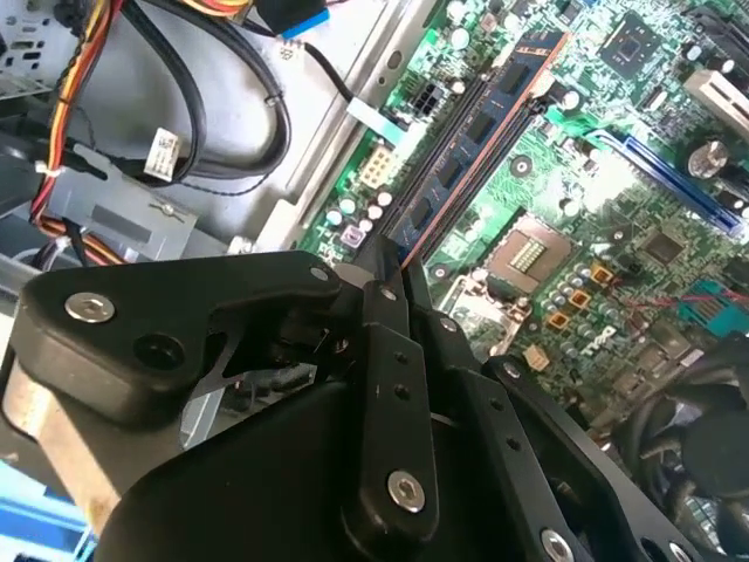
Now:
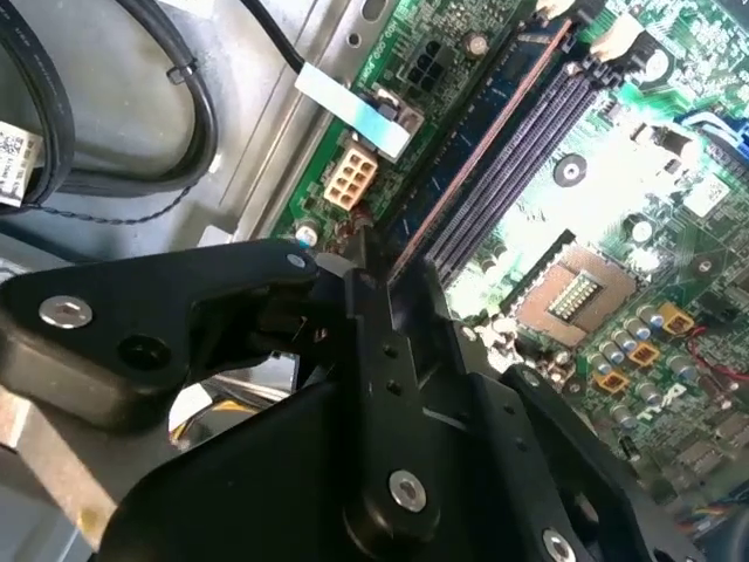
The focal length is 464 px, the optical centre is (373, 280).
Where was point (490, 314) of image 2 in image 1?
[470, 266]
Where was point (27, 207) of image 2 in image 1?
[174, 182]
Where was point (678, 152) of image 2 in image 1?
[589, 155]
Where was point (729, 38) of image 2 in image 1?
[616, 84]
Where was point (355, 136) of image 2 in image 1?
[381, 140]
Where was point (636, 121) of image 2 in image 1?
[562, 134]
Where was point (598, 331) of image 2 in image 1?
[547, 282]
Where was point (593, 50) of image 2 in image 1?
[527, 91]
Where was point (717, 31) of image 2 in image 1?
[608, 80]
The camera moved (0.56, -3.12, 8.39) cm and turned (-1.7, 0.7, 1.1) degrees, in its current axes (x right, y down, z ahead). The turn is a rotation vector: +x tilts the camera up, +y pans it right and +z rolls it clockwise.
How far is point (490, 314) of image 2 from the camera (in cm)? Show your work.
Same point in image 1: (470, 266)
Lens distortion: small
Corrected for the turn = (470, 266) rotated by (1.7, -0.7, -1.1) degrees = (464, 250)
Disparity in y = 250 - 314 = -64 px
Pixels from centre = 250 - 280 = -30 px
Depth = (focal length * move down - pixels from centre * move ahead) / disparity = (464 * (-3.12) - (-30) * 8.39) / (-64) = (-1447.68 - (-251.7)) / (-64) = -1195.98 / (-64) = 18.7 cm
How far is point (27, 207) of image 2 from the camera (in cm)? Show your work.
Same point in image 1: (174, 182)
Lens distortion: small
Corrected for the turn = (174, 182) rotated by (1.7, -0.7, -1.1) degrees = (164, 171)
Disparity in x = 164 - 27 = 137 px
Pixels from centre = 164 - 373 = -209 px
Depth = (focal length * move right - pixels from centre * move ahead) / disparity = (464 * 0.56 - (-209) * 8.39) / 137 = (259.84 - (-1753.51)) / 137 = 2013.35 / 137 = 14.7 cm
